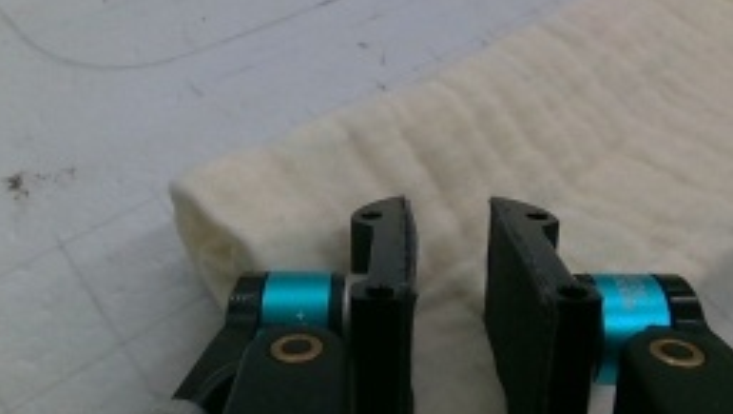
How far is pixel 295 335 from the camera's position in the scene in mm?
72

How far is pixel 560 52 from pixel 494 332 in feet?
0.31

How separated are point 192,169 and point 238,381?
0.07 m

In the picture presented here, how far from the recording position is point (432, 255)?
0.11 metres

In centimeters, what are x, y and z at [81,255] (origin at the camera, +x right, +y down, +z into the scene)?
(-5.3, 0.9, 11.7)

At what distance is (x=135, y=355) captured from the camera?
0.353 ft

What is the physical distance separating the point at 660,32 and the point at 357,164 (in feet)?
0.36

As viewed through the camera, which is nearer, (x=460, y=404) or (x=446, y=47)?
(x=460, y=404)

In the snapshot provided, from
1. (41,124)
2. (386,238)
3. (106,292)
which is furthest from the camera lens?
(41,124)

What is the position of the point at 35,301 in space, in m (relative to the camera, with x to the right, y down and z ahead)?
(-0.059, 0.017, 0.111)

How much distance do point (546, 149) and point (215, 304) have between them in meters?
0.08

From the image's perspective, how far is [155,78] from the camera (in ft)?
0.48

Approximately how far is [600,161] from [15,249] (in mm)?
122

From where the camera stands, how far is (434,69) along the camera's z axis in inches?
6.23

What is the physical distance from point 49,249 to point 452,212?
76mm

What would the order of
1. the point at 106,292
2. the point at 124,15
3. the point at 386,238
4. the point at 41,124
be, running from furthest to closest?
the point at 124,15 > the point at 41,124 > the point at 106,292 > the point at 386,238

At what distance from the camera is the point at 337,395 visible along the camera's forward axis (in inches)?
2.44

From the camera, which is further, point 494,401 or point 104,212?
point 104,212

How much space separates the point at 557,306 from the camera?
0.07 meters

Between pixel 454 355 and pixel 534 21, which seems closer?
pixel 454 355

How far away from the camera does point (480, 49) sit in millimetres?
160

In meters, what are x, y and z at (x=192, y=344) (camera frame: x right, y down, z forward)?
(-0.031, 0.024, 0.110)

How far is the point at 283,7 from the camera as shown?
0.546 feet
